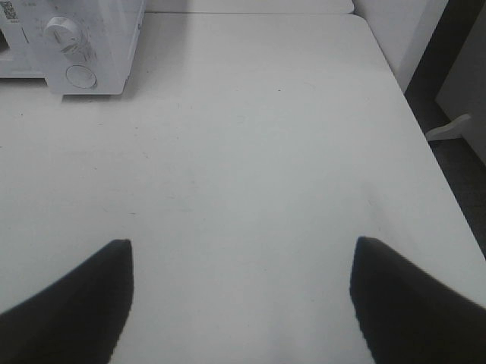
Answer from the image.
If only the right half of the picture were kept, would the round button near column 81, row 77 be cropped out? Yes
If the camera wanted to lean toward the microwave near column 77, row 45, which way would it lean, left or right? Left
